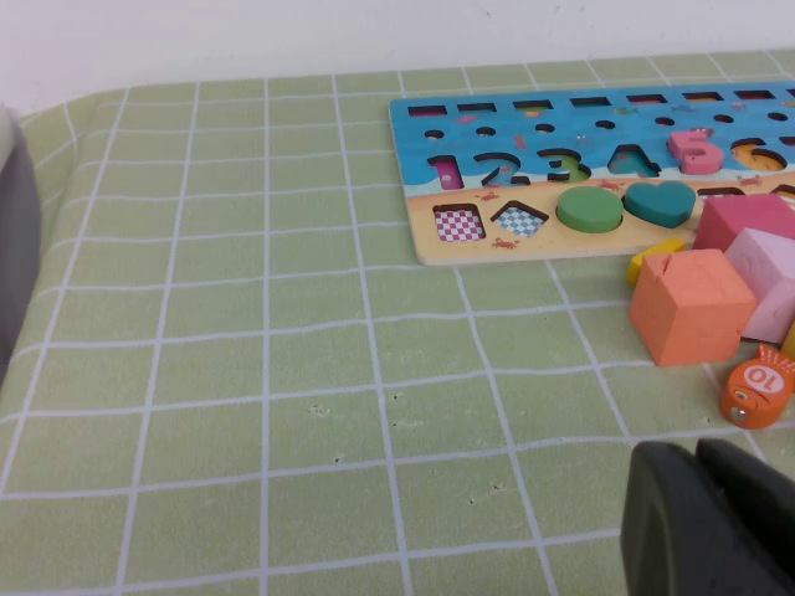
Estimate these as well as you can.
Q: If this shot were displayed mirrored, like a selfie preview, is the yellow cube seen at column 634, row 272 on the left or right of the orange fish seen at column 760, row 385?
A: Right.
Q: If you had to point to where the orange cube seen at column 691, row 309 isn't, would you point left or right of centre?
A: Left.
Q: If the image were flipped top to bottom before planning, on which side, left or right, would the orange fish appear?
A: Right.
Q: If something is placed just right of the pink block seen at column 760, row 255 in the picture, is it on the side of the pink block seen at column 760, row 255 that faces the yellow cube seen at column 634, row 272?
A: No.
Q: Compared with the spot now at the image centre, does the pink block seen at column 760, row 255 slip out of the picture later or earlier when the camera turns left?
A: Earlier.
